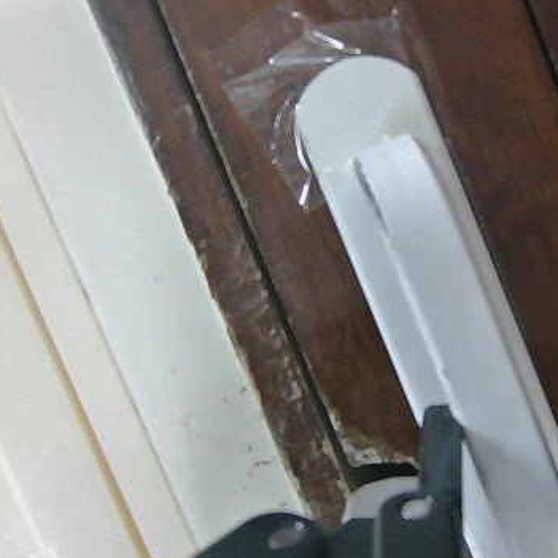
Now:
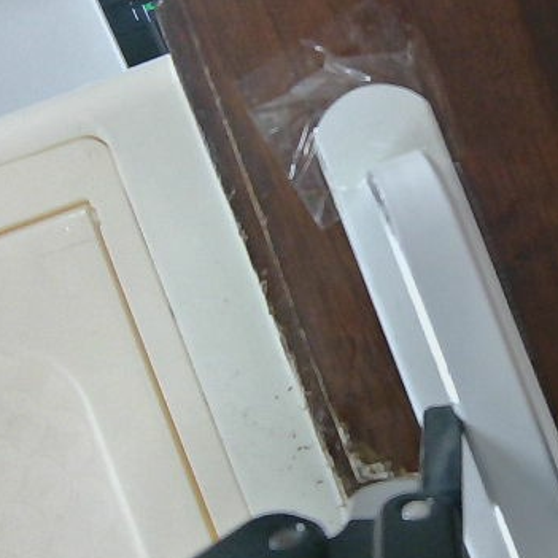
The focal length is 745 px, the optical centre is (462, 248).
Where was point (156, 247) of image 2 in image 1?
[61, 210]
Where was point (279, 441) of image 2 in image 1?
[230, 455]
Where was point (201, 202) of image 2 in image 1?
[117, 151]
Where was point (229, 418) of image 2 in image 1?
[166, 429]
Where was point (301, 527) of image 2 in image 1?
on the gripper
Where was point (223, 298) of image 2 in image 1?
[152, 276]
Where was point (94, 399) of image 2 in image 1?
out of view
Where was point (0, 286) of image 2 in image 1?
out of view
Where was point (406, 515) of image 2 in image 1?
on the gripper
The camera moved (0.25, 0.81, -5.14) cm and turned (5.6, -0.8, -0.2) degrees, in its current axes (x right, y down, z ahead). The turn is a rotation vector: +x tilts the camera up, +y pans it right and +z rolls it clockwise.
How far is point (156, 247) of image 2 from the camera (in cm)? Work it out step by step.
Same point in image 1: (61, 210)
Lens distortion: small
With the camera's turn undone = (61, 210) rotated by (-5.6, 0.8, 0.2) degrees = (74, 282)
Disparity in x = 74 − 156 = -82 px
Pixels from centre = 74 − 462 = -388 px
Depth = (focal length × move right − pixels from centre × move ahead) / disparity = (745 × 0.25 − (-388) × (-5.14)) / (-82) = (186.25 − 1994.32) / (-82) = -1808.07 / (-82) = 22.0 cm
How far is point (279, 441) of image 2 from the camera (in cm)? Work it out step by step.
Same point in image 1: (230, 455)
Lens distortion: small
With the camera's turn undone = (230, 455) rotated by (-5.6, 0.8, 0.2) degrees = (233, 534)
Disparity in y = 534 − 441 = 93 px
Pixels from centre = 534 − 248 = 286 px
Depth = (focal length × move down − pixels from centre × move ahead) / disparity = (745 × 0.81 − 286 × (-5.14)) / 93 = (603.45 − (-1470.04)) / 93 = 2073.49 / 93 = 22.3 cm
